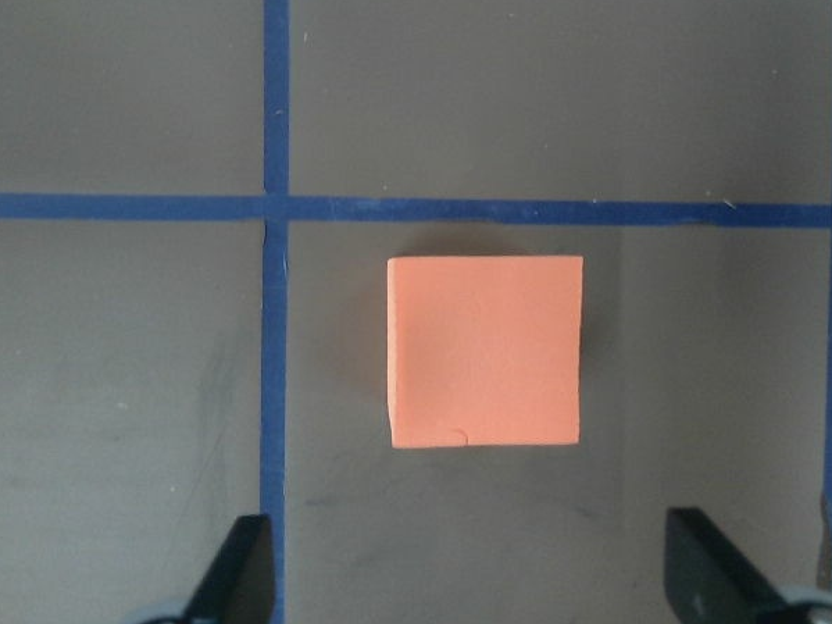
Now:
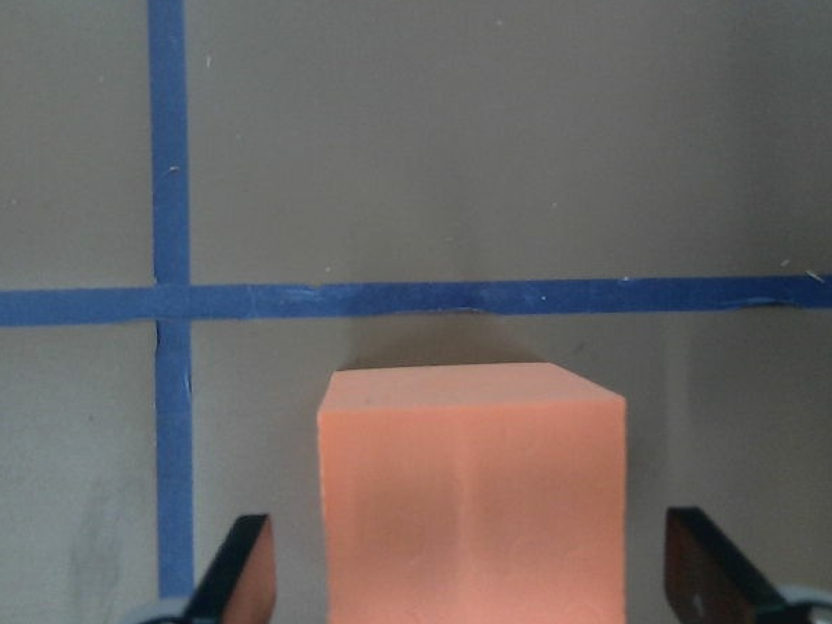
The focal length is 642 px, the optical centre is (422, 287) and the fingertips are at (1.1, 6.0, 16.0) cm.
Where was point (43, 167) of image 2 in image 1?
[186, 108]
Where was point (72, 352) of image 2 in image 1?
[205, 240]
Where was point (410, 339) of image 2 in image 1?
[441, 239]
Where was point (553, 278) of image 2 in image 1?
[543, 199]
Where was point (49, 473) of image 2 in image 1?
[186, 325]
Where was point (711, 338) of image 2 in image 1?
[653, 246]
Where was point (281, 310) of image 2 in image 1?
[351, 215]
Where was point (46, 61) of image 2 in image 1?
[190, 32]
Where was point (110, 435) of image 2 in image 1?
[230, 300]
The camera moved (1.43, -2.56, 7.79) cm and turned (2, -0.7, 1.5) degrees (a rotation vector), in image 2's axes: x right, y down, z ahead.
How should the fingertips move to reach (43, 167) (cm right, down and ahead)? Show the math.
In image 1: (186, 108)
Lens distortion: small
Without the rotation = (186, 108) rotated by (-2, 0.7, -1.5) degrees = (193, 139)
Disparity in x = 193 - 43 = 150 px
Pixels from centre = 193 - 422 = -229 px
Depth = (focal length · move right - pixels from centre · move ahead) / disparity = (642 · 1.43 - (-229) · 7.79) / 150 = (918.06 - (-1783.91)) / 150 = 2701.97 / 150 = 18.0 cm
Right of the camera = (x - centre x) · depth / focal length = (43 - 422) · 18.0 / 642 = -10.6 cm
Down from the camera = (y - centre y) · depth / focal length = (167 - 287) · 18.0 / 642 = -3.4 cm
From the fingertips = (right, down, depth) - fingertips = (-10.6, -3.4, 18.0) - (1.1, 6.0, 16.0) = (-11.7, -9.4, 2.0) cm
If I closed now, would that point be between the fingertips? no
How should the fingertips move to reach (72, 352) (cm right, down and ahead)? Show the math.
In image 1: (205, 240)
Lens distortion: small
Without the rotation = (205, 240) rotated by (-2, 0.7, -1.5) degrees = (213, 268)
Disparity in x = 213 - 72 = 141 px
Pixels from centre = 213 - 422 = -209 px
Depth = (focal length · move right - pixels from centre · move ahead) / disparity = (642 · 1.43 - (-209) · 7.79) / 141 = (918.06 - (-1628.11)) / 141 = 2546.17 / 141 = 18.1 cm
Right of the camera = (x - centre x) · depth / focal length = (72 - 422) · 18.1 / 642 = -9.9 cm
Down from the camera = (y - centre y) · depth / focal length = (352 - 287) · 18.1 / 642 = 1.8 cm
From the fingertips = (right, down, depth) - fingertips = (-9.9, 1.8, 18.1) - (1.1, 6.0, 16.0) = (-11.0, -4.2, 2.1) cm
If I closed now, would that point be between the fingertips? no
